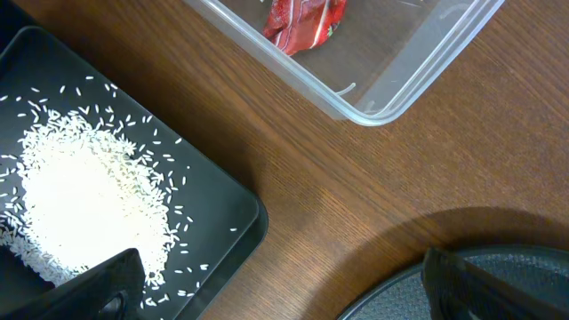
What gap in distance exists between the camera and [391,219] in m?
0.251

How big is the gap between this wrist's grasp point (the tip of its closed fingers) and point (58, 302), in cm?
5.9

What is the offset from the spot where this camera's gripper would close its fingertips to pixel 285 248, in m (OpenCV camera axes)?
(0.001, 0.042, 0.156)

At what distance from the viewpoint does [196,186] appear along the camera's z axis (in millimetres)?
242

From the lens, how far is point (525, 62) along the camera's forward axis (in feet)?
0.816

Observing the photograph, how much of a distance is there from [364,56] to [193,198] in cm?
18.8

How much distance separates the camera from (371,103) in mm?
244

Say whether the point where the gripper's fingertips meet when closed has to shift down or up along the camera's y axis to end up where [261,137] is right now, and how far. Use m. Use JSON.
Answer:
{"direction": "up", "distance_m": 0.054}

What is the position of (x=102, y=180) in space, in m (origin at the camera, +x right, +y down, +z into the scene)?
(-0.153, 0.017, 0.239)

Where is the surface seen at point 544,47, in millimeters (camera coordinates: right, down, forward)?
(225, -99, 249)

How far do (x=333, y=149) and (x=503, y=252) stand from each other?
0.173m

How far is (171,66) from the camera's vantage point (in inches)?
9.58

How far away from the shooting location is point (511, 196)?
0.253 metres

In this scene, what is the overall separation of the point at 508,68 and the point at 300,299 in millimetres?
271

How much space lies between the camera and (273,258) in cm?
25.1

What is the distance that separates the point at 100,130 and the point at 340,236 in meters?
0.222

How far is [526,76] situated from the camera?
24.9cm

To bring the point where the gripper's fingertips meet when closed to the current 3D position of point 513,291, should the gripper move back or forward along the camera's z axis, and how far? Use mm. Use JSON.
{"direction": "back", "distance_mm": 31}

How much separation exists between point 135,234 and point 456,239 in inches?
10.95

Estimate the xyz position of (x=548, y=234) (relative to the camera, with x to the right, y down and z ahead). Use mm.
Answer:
(234, 65, 255)

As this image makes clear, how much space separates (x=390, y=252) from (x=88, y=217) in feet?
0.856

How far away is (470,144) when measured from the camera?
0.821 feet
